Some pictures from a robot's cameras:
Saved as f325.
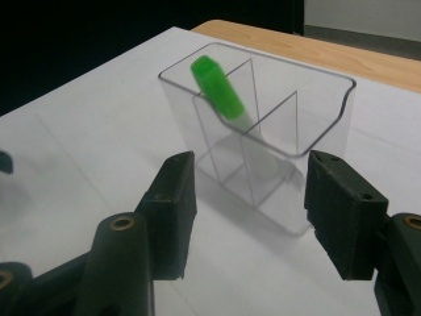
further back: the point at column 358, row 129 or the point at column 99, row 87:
point at column 99, row 87
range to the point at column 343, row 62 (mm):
388
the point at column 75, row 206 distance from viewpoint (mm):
284
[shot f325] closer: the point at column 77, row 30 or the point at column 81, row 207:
point at column 81, row 207
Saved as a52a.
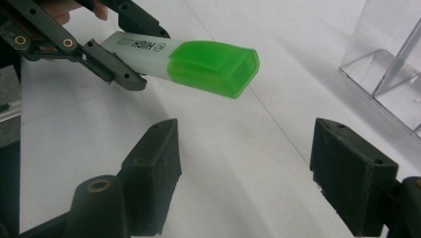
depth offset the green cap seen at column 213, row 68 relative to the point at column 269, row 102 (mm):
-103
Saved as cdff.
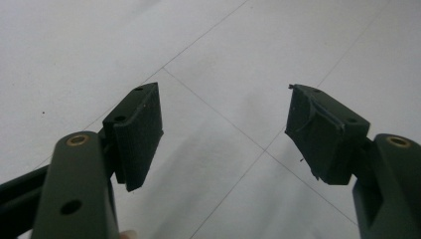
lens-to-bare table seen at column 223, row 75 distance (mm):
153
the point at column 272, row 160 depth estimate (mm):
125
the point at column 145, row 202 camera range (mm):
116
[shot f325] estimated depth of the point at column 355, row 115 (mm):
282
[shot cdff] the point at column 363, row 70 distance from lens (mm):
152
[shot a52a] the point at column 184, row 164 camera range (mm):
193
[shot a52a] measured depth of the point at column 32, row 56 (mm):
154
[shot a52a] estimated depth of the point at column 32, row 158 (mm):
211
